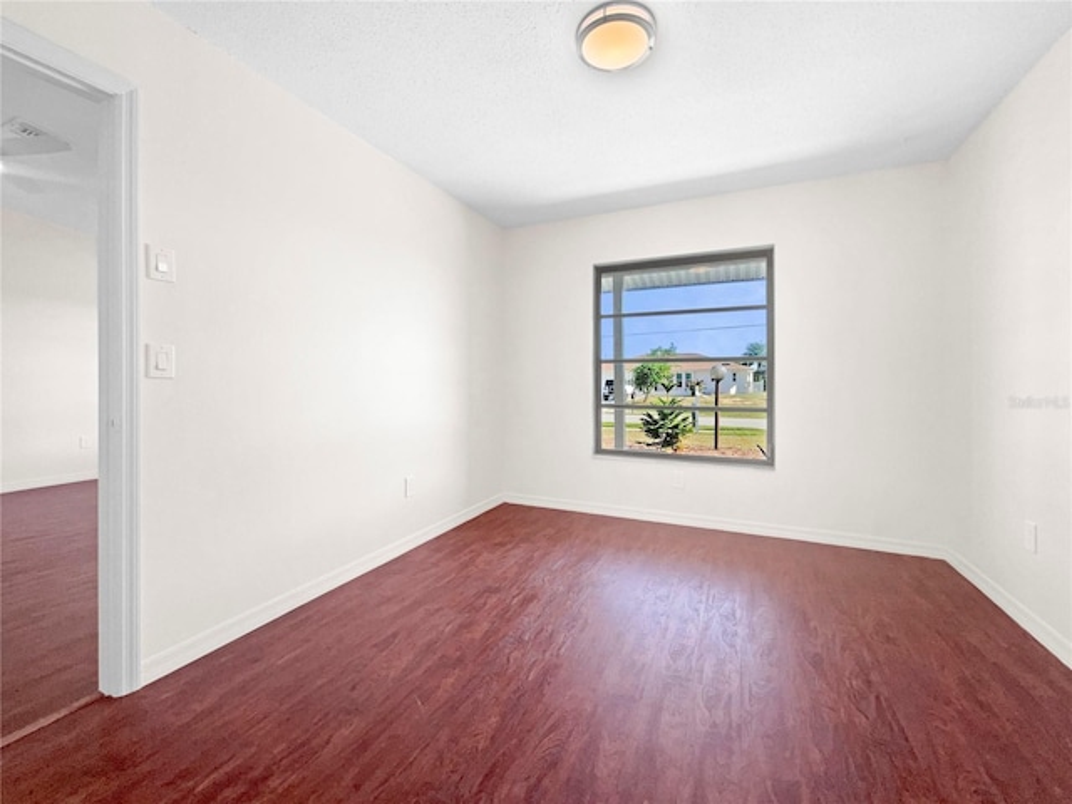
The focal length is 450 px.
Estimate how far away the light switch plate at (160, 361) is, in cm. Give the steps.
Endpoints: (159, 344), (159, 379)
Real size ≈ 13.5 cm
Size in pixels = 379 − 344 = 35 px
Depth = focal length × real size ÷ size in pixels = 450 × 13.5 ÷ 35 = 173.6 cm
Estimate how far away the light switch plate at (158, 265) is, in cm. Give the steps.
Endpoints: (158, 246), (158, 281)
Real size ≈ 13.6 cm
Size in pixels = 281 − 246 = 35 px
Depth = focal length × real size ÷ size in pixels = 450 × 13.6 ÷ 35 = 174.9 cm
